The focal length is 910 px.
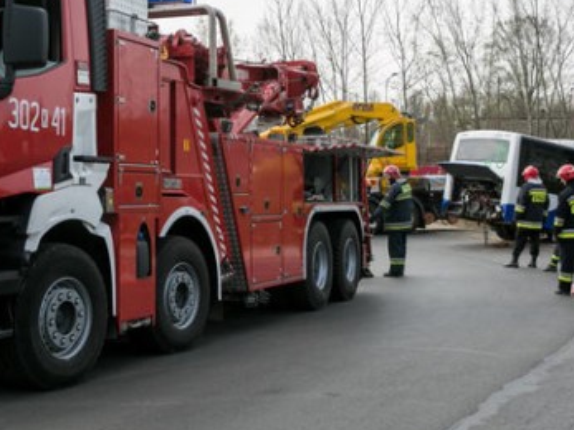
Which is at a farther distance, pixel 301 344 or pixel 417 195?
pixel 417 195

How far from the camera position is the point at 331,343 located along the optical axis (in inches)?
352

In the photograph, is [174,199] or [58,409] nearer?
[58,409]

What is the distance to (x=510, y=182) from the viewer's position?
77.0ft

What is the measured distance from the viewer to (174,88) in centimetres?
823

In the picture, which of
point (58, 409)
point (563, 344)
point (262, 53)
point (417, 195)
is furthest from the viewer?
point (262, 53)

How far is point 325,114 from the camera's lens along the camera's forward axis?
72.8 feet

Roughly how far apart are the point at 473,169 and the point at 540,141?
2014mm

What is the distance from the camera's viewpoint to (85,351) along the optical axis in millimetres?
6795

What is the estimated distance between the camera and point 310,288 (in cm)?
1143

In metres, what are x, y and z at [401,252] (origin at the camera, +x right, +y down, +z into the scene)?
(1.98, 0.64, 15.85)

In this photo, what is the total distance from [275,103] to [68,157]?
5.34m

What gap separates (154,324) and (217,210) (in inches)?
62.7

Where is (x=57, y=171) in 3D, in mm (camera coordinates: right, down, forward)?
(-1648, -314, 6441)

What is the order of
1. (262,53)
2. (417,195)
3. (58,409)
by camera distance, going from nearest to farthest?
1. (58,409)
2. (417,195)
3. (262,53)

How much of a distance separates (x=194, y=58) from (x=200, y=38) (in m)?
0.41

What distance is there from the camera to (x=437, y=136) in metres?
54.3

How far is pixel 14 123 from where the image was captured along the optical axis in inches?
238

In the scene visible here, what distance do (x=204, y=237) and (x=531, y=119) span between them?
42449 mm

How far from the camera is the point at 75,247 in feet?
22.1

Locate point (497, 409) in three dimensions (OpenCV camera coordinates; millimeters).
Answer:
(1402, 1298, 6148)

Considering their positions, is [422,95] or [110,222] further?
[422,95]

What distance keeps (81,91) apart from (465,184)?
1920 cm
